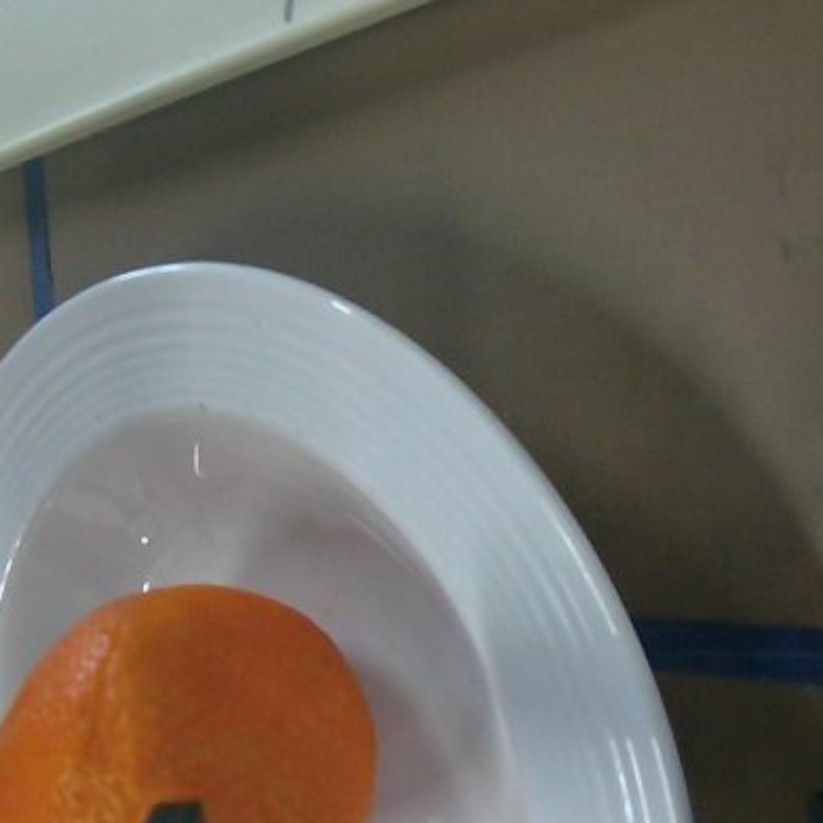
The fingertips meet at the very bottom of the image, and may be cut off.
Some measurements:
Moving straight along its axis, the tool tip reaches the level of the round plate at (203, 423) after six centimetres.
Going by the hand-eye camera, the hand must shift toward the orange up.
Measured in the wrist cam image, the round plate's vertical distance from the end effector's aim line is six centimetres up.
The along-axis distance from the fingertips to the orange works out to two centimetres.
